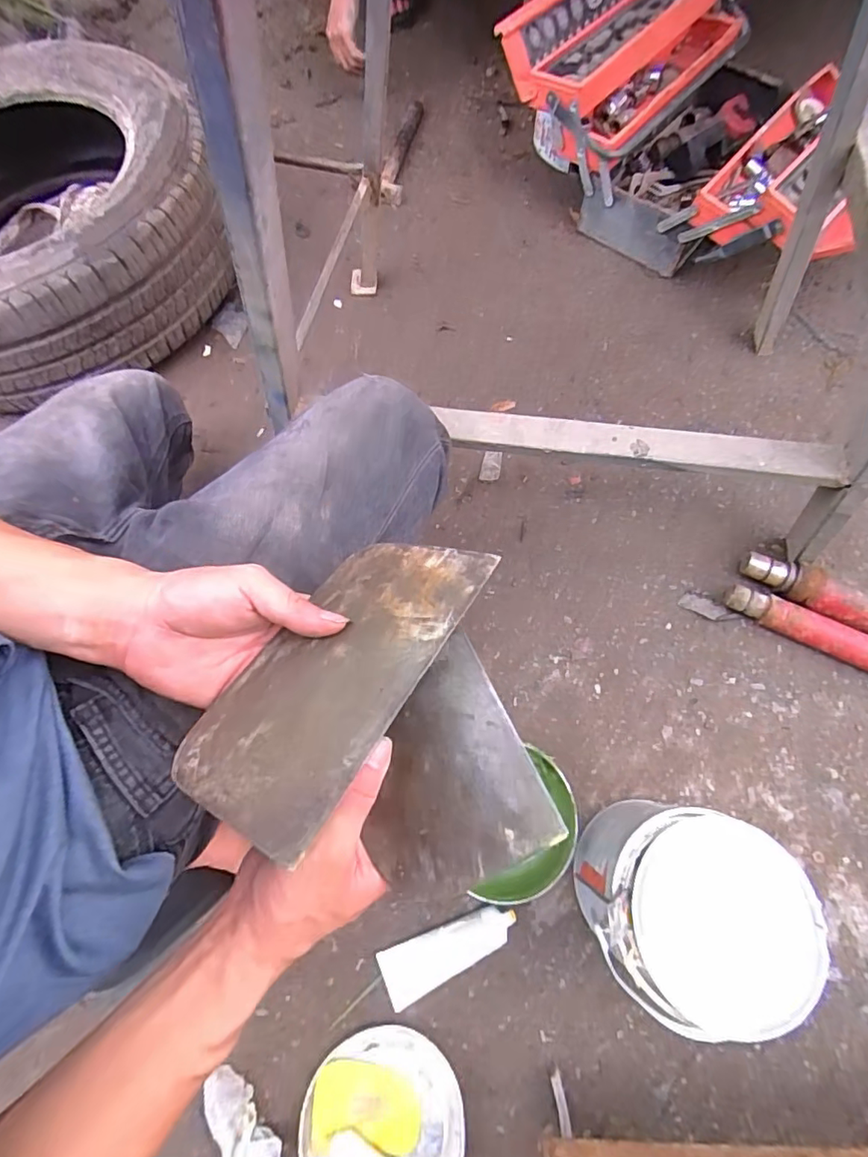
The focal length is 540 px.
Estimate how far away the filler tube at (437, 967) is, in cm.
57.4
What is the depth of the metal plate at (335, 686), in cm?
30.6
